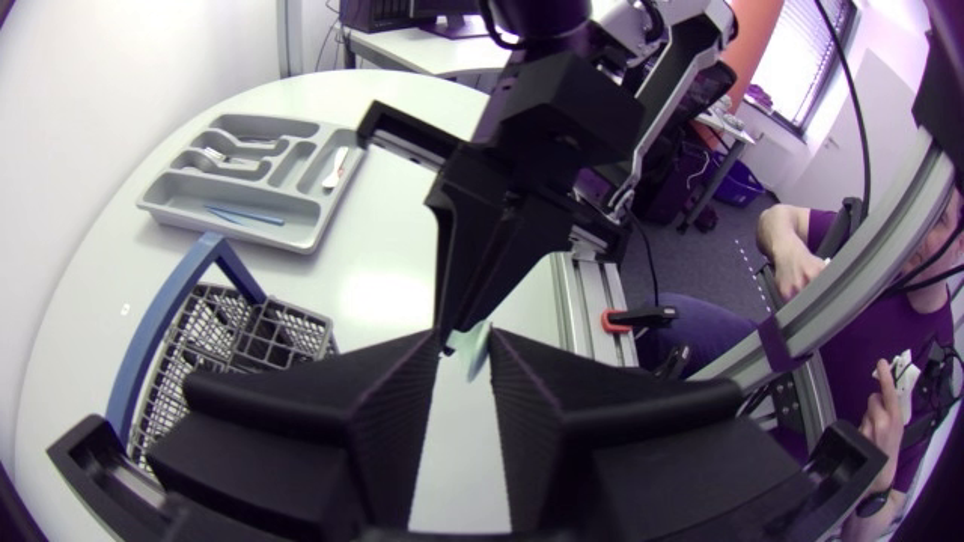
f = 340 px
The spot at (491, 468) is 0 millimeters above the tabletop.
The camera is 359 millimeters above the tabletop.
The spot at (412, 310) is 0 millimeters above the tabletop.
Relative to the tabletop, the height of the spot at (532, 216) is 254 millimeters.
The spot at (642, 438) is 315 millimeters above the tabletop.
